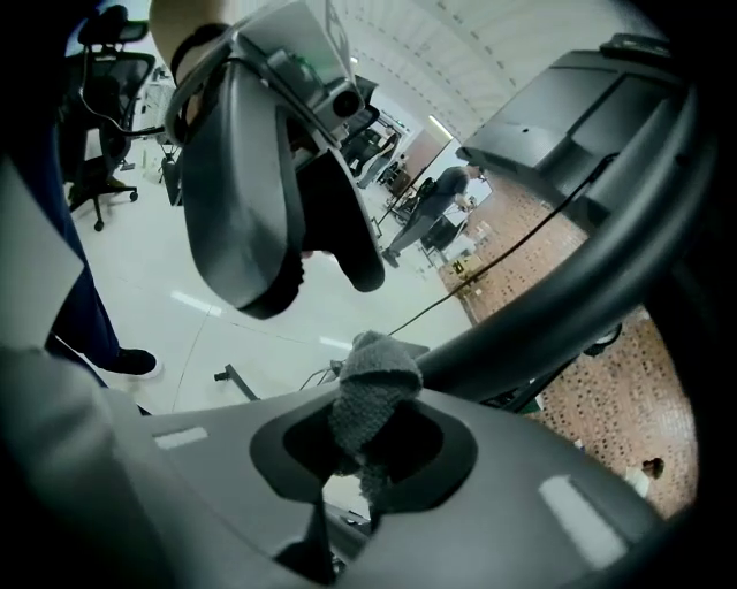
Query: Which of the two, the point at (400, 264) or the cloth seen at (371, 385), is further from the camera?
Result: The point at (400, 264)
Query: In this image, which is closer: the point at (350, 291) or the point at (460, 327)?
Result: The point at (350, 291)
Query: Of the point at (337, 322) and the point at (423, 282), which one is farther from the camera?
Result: The point at (423, 282)
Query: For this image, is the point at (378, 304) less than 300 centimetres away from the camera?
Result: Yes
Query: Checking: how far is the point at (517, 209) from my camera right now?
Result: 254 centimetres
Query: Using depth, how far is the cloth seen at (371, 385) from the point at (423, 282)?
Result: 261 centimetres
